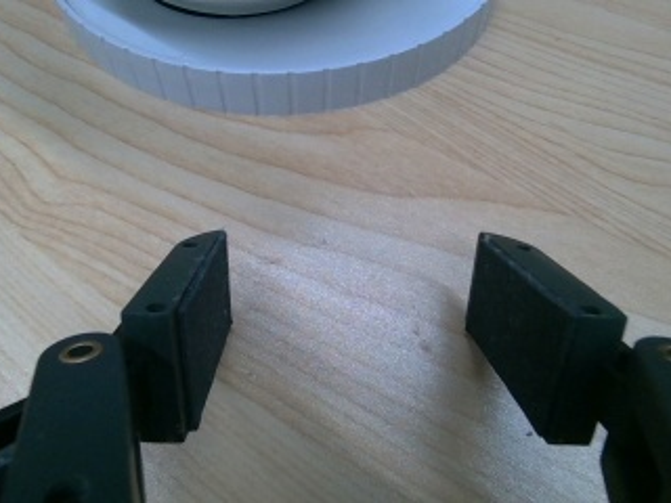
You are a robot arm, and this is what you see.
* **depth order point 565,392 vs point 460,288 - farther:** Point 460,288
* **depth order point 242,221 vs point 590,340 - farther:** Point 242,221
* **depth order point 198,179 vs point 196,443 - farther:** Point 198,179
